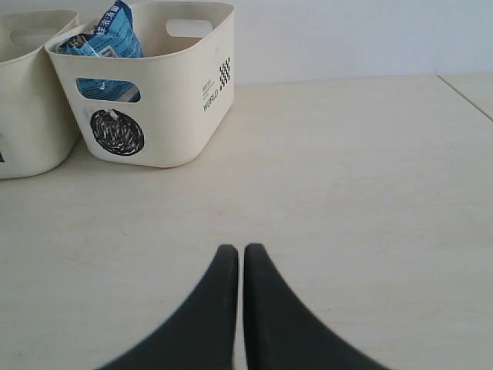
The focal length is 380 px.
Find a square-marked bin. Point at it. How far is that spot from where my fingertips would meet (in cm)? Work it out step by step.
Where the fingertips would meet: at (243, 269), depth ≈ 12.0 cm
Square-marked bin: at (182, 79), depth ≈ 40.7 cm
Ahead = object depth - fingertip depth = 40.7 - 12.0 = 28.7 cm
Right of the fingertips ≈ -6.7 cm
Down from the fingertips ≈ -12.8 cm
Straight-line distance = √(ahead² + right² + down²) = √(28.7² + (-6.7)² + (-12.8)²) = 32.1 cm
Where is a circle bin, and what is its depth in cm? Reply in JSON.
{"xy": [40, 132], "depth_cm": 44.8}
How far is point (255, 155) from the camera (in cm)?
49.2
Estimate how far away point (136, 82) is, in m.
0.395
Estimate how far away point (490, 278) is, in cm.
32.0
